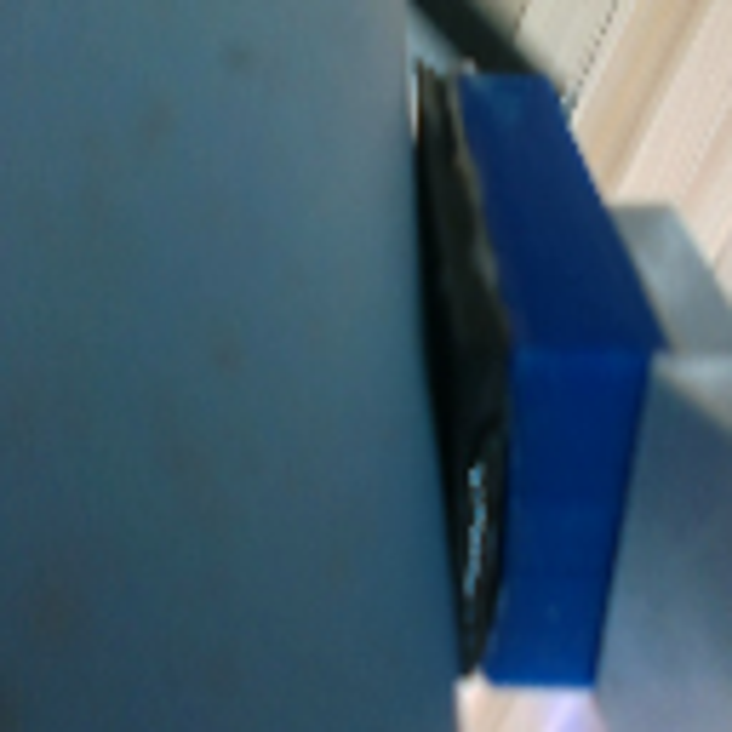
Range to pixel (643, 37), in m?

Looks like 0.30 m.

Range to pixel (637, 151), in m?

Looks like 0.32 m.

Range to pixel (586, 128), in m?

Looks like 0.31 m.

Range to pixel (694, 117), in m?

Looks like 0.32 m.

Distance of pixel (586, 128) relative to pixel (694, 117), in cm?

Around 5 cm, point to point.

